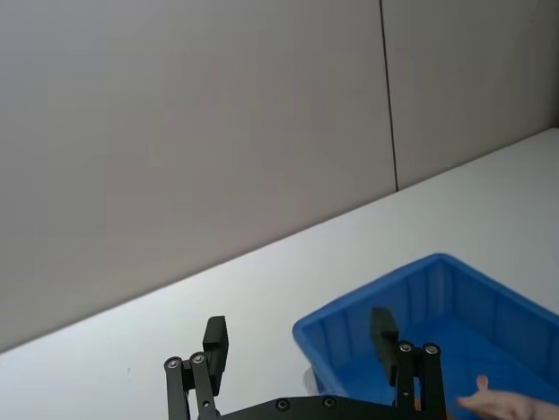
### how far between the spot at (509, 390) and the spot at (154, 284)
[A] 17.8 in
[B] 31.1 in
A

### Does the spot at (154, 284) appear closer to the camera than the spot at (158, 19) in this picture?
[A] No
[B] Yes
A

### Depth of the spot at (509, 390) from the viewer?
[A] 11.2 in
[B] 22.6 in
A

